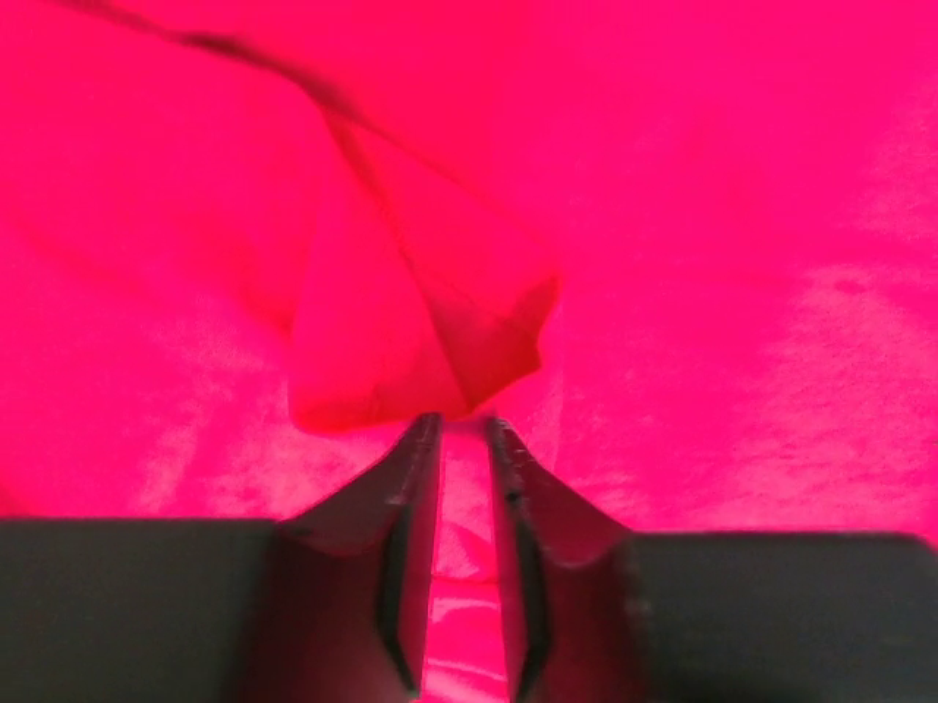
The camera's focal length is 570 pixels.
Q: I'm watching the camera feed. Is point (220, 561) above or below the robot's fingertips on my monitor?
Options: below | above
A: below
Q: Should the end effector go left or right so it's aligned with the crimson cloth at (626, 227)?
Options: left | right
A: right
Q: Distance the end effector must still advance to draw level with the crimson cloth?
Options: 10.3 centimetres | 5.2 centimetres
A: 5.2 centimetres
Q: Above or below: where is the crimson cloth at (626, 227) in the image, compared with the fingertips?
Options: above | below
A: above
